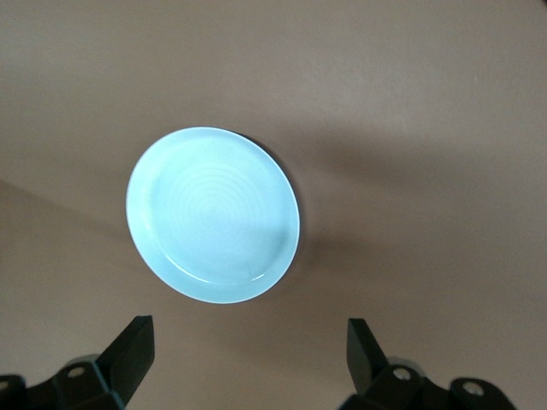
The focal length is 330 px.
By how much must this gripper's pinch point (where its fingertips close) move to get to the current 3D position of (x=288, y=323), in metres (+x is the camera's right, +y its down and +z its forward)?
(0.025, 0.068, 0.198)

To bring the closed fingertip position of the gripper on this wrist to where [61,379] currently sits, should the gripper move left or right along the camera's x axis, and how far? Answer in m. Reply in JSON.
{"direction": "left", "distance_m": 0.056}

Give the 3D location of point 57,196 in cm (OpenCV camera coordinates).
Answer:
(-25.8, -1.1, 38.8)

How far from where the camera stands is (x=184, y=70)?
1.036 ft

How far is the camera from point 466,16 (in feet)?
0.836

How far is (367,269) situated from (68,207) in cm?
34.6

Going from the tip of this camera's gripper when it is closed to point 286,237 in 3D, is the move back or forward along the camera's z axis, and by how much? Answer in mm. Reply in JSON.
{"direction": "forward", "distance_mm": 162}

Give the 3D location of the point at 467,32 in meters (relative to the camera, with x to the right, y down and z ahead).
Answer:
(0.151, -0.137, 0.257)

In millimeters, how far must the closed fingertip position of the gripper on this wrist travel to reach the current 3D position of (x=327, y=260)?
180

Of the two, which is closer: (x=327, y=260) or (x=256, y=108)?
(x=256, y=108)

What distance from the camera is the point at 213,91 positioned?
31.5 cm

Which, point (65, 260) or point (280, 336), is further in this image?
point (65, 260)

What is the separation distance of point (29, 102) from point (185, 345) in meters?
0.331

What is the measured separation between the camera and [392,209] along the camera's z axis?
305 millimetres

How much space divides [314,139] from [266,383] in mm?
289

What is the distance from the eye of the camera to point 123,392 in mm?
120

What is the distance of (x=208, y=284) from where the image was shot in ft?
1.195

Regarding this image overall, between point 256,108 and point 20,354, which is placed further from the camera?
point 20,354

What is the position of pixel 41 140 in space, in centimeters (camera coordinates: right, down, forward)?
(-26.6, -7.5, 37.3)

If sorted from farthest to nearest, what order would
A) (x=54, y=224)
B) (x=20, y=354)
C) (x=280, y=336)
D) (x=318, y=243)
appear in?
1. (x=20, y=354)
2. (x=54, y=224)
3. (x=280, y=336)
4. (x=318, y=243)

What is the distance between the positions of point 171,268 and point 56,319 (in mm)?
211

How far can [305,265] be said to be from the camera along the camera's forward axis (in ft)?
1.113

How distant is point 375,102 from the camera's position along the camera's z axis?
28.5 cm

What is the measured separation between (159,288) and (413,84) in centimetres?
34.1

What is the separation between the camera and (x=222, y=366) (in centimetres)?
39.8

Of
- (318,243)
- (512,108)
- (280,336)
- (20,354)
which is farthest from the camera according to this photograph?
(20,354)

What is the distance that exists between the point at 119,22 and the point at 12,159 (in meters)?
0.215
